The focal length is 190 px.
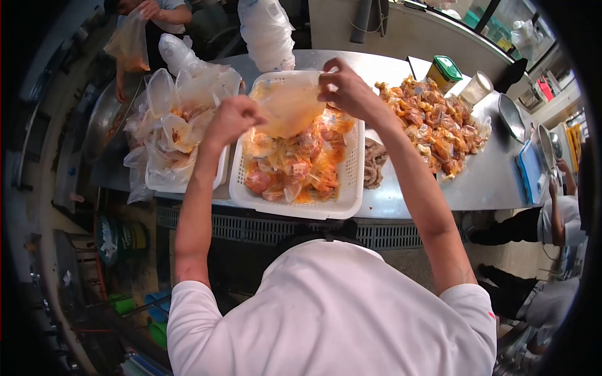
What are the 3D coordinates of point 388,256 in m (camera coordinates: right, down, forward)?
(0.730, 0.573, 1.410)

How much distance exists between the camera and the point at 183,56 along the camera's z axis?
1.772 ft

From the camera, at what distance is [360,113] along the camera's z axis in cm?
27.0

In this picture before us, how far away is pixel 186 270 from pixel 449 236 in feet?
1.442

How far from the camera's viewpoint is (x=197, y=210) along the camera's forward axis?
0.979 feet

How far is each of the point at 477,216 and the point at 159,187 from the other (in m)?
2.288

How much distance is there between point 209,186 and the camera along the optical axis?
318 millimetres

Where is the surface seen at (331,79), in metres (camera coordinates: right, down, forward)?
(0.051, -0.179, 0.281)

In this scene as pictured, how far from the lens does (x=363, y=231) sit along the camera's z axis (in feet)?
4.699

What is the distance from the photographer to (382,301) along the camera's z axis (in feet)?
0.696

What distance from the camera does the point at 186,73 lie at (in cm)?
49.5

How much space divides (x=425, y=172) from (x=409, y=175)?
0.095 ft

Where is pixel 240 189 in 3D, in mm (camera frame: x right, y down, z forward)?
(-165, 6, 511)

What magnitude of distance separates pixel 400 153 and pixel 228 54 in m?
2.091

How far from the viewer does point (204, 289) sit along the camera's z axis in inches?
9.46

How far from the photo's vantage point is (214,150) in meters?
0.289

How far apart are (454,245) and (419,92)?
1.964 ft

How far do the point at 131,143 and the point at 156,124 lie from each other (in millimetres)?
313
